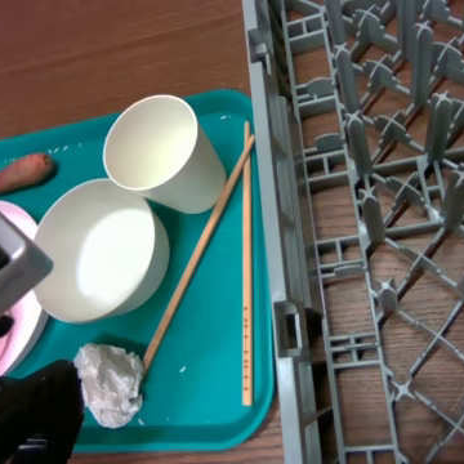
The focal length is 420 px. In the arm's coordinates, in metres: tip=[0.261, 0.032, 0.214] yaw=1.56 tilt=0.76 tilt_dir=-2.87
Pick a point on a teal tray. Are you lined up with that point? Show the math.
Teal tray: pixel (195, 416)
Where the gripper would land if lowered straight down: (356, 365)
Error right in the image ≈ -0.125 m
Error up in the image ≈ -0.039 m
Image right, in the arm's axes = (cos(yaw), sin(yaw)) = (cos(1.56), sin(1.56)) = (0.011, 1.000)
Image up, in the arm's axes = (-sin(yaw), cos(yaw)) = (-1.000, 0.011)
Move = error right · image right + error up · image up = -0.125 · (0.011, 1.000) + (-0.039) · (-1.000, 0.011) = (0.038, -0.125) m
New position = tip + move = (0.261, 0.032) + (0.038, -0.125) = (0.299, -0.093) m
Distance to move = √(0.038² + (-0.125)²) = 0.131 m
Lined up (within 0.02 m)? 0.131 ≥ 0.02, so no
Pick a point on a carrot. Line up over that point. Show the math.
Carrot: pixel (26, 173)
Where the gripper would land if lowered straight down: (356, 365)
Error right in the image ≈ -0.315 m
Error up in the image ≈ 0.178 m
Image right, in the arm's axes = (cos(yaw), sin(yaw)) = (cos(1.56), sin(1.56)) = (0.011, 1.000)
Image up, in the arm's axes = (-sin(yaw), cos(yaw)) = (-1.000, 0.011)
Move = error right · image right + error up · image up = -0.315 · (0.011, 1.000) + 0.178 · (-1.000, 0.011) = (-0.181, -0.313) m
New position = tip + move = (0.261, 0.032) + (-0.181, -0.313) = (0.080, -0.281) m
Distance to move = √((-0.181)² + (-0.313)²) = 0.362 m
Lined up to begin with (within 0.02 m)? 0.362 ≥ 0.02, so no
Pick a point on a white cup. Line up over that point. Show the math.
White cup: pixel (163, 163)
Where the gripper would land if lowered straight down: (356, 365)
Error right in the image ≈ -0.148 m
Error up in the image ≈ 0.158 m
Image right, in the arm's axes = (cos(yaw), sin(yaw)) = (cos(1.56), sin(1.56)) = (0.011, 1.000)
Image up, in the arm's axes = (-sin(yaw), cos(yaw)) = (-1.000, 0.011)
Move = error right · image right + error up · image up = -0.148 · (0.011, 1.000) + 0.158 · (-1.000, 0.011) = (-0.160, -0.146) m
New position = tip + move = (0.261, 0.032) + (-0.160, -0.146) = (0.101, -0.114) m
Distance to move = √((-0.160)² + (-0.146)²) = 0.217 m
Lined up to begin with (within 0.02 m)? 0.217 ≥ 0.02, so no
